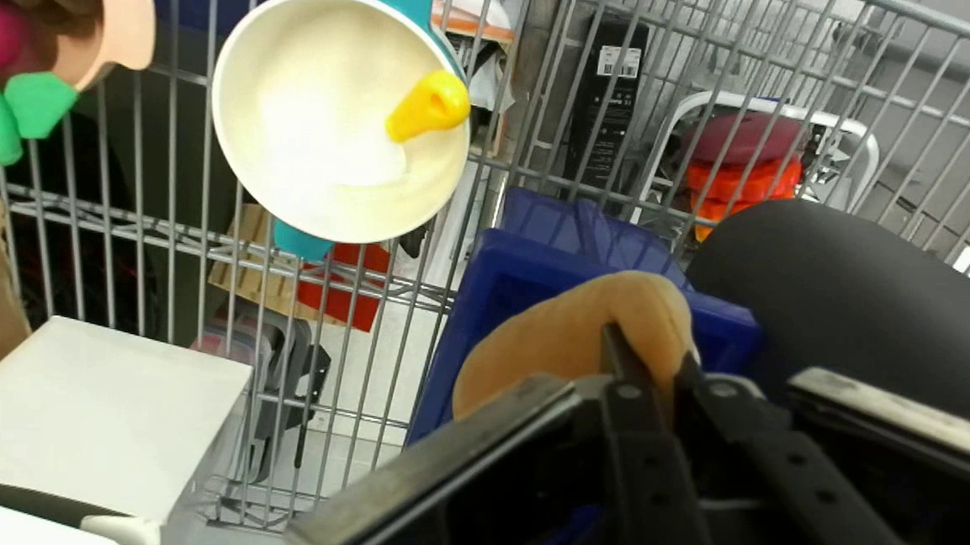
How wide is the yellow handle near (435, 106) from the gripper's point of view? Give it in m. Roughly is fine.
0.02
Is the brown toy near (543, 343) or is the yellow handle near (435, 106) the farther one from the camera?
yellow handle
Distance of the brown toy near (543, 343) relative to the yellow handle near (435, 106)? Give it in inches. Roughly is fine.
6
